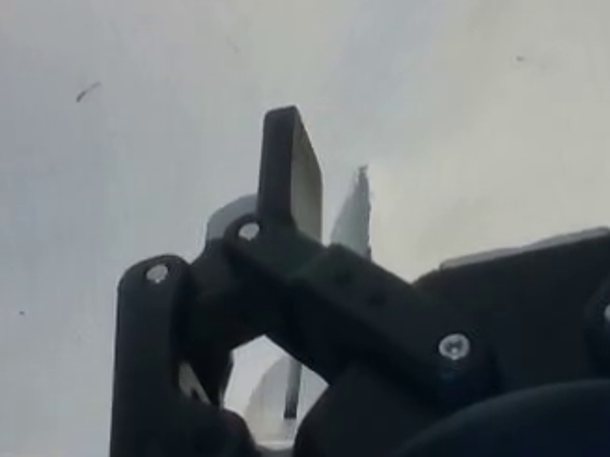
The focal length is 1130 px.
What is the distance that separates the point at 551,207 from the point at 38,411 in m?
0.357

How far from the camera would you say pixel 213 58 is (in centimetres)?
57.9

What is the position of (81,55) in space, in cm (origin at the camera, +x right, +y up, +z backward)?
(-11.2, 8.7, -57.5)

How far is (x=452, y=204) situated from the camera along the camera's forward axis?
25.46 inches

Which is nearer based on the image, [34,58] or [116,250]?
[34,58]

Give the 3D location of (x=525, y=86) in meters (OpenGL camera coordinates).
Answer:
(0.116, 0.075, -0.596)

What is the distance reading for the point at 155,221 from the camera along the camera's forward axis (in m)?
0.648

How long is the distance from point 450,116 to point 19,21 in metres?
0.225

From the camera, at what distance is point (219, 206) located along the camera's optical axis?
64.0cm

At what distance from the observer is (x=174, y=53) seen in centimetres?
57.6

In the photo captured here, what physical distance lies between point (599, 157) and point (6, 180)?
327 mm

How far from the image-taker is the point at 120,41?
22.47 inches

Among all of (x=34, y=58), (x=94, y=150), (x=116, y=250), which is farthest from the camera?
(x=116, y=250)

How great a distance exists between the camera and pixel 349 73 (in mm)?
587

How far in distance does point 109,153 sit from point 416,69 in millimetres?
171

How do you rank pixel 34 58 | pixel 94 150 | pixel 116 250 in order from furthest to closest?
pixel 116 250
pixel 94 150
pixel 34 58

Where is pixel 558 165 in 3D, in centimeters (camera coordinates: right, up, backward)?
(14.2, 3.6, -63.1)

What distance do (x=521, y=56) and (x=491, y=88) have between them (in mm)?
23

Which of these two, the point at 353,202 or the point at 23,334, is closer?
the point at 353,202

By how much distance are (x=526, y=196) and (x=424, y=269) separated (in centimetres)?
7.5

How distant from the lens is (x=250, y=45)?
0.575 meters

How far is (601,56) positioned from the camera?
1.920 feet

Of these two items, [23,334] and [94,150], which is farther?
[23,334]
